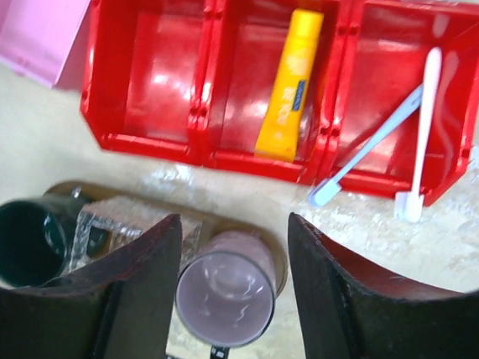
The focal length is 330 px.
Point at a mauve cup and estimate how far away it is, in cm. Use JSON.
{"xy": [226, 288], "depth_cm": 36.6}
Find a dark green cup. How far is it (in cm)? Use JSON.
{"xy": [27, 236], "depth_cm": 35.9}
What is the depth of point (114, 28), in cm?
33.9
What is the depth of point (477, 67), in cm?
27.6
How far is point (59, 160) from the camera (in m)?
0.417
